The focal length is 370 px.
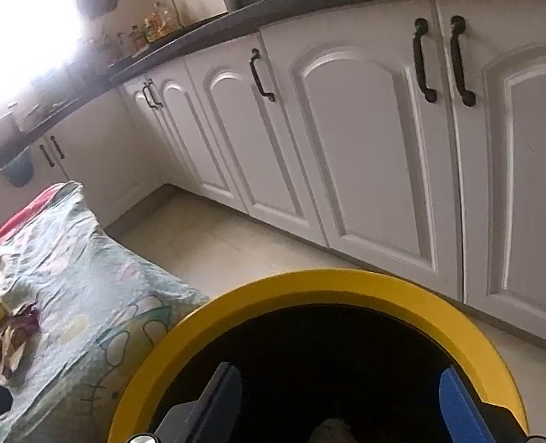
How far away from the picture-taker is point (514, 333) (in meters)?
0.633

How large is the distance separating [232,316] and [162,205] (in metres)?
1.691

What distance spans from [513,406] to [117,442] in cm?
25.9

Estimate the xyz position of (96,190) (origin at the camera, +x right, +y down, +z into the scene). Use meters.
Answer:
(-0.879, -0.178, 1.697)

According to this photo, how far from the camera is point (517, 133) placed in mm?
404

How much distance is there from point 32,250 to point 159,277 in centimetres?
33.5

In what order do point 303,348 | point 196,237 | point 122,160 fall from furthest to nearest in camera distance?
point 122,160 → point 196,237 → point 303,348

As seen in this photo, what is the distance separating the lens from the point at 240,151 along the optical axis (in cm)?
107.5

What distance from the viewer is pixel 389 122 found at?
58.6cm

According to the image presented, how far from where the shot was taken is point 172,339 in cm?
27.6

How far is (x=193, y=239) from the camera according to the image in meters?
1.494

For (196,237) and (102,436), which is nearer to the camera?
(102,436)

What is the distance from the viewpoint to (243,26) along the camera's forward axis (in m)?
0.713

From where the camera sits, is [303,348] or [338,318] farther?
[303,348]

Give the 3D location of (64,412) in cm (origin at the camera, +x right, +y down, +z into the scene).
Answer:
(-16.6, 13.3, 22.3)

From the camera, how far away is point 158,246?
5.137ft

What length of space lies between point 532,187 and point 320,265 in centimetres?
72.7

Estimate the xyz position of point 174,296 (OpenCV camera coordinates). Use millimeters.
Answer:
(-86, 61, 307)

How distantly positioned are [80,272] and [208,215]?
4.081 ft

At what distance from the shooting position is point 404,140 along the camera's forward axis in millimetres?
581

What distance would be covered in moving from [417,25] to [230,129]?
687mm

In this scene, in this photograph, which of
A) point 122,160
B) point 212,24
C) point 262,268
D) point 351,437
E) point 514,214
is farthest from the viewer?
point 122,160

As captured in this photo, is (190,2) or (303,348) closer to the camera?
(303,348)
